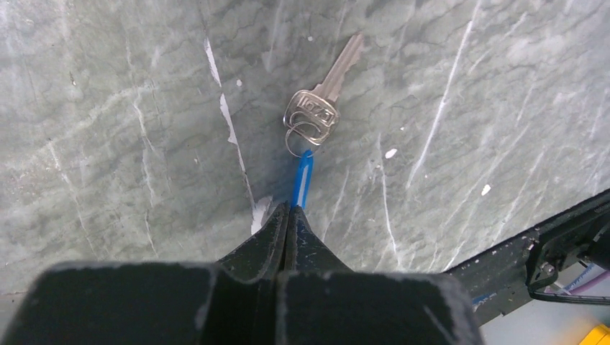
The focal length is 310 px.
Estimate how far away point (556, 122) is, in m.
0.234
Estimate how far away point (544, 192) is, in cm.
27.4
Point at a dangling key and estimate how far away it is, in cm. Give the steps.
Position in the image: (312, 103)
Opposite edges: (299, 134), (363, 38)
Size in the image = √((363 − 299)² + (134 − 38)²) = 115 px
Real size ≈ 5.3 cm
Depth = focal length × real size ÷ size in the image = 310 × 5.3 ÷ 115 = 14.3 cm
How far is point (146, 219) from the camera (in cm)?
14.2
